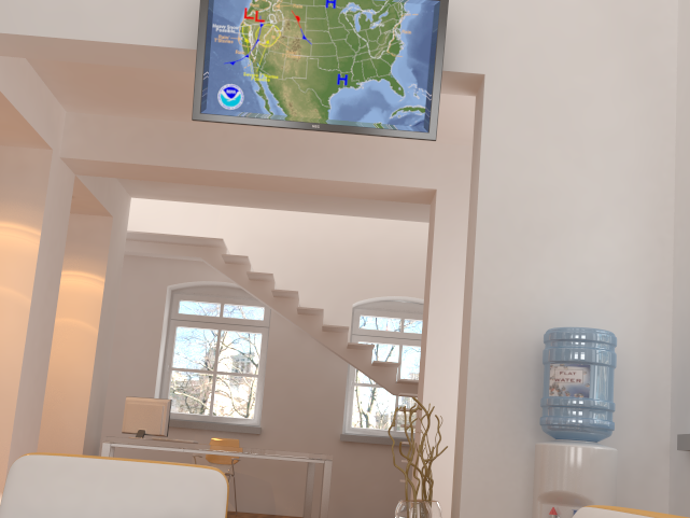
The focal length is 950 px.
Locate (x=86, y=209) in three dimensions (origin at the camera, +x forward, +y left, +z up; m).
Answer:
(9.72, 2.63, 0.50)

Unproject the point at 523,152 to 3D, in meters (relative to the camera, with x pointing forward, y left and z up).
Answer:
(5.48, -1.02, 0.61)

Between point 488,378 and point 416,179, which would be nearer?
point 488,378

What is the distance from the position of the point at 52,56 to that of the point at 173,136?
2.21 m

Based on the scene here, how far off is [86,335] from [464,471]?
5.64 metres

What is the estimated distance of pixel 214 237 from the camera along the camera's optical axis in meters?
11.9

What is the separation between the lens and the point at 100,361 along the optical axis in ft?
32.5

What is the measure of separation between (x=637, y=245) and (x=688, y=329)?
0.59 m

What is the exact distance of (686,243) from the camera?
17.0ft

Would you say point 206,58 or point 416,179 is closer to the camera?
point 206,58

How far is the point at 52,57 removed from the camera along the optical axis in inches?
231

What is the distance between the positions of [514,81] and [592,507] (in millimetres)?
3051

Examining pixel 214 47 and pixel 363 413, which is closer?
pixel 214 47

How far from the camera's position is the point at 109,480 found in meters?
3.96

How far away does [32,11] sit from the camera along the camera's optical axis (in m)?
5.60

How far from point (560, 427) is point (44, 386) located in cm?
487

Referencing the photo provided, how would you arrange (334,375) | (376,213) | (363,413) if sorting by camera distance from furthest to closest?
(363,413) > (334,375) > (376,213)

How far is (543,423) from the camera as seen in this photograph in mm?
4886

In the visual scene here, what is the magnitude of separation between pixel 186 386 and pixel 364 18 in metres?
9.11

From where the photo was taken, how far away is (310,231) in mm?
11932

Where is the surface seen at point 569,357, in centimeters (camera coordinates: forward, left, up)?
(483, -114, -50)

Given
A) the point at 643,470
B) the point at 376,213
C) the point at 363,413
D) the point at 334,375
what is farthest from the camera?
the point at 363,413

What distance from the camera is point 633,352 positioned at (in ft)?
17.3
